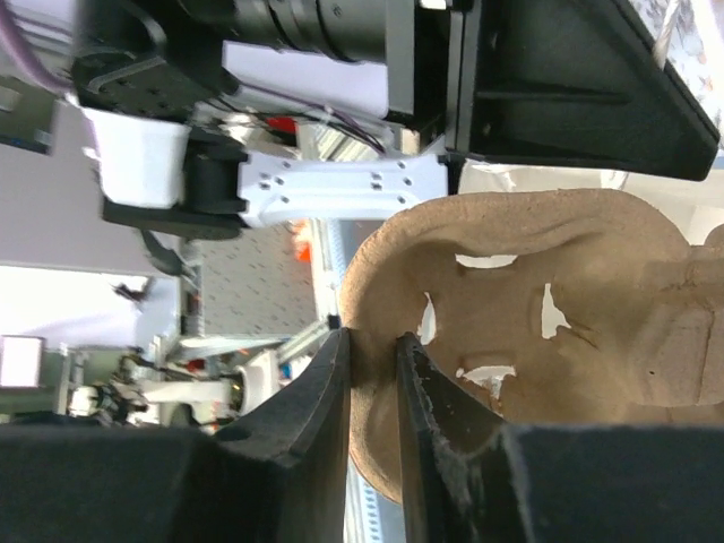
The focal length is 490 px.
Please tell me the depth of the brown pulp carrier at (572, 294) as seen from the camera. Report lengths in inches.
6.1 inches.
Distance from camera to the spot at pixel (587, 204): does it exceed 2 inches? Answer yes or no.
Yes.
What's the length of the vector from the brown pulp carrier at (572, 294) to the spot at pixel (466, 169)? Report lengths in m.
0.342 metres.
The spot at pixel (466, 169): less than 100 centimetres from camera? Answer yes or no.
Yes.
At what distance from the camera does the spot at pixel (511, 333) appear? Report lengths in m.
0.161 metres.
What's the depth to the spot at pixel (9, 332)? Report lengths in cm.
255.2 centimetres.
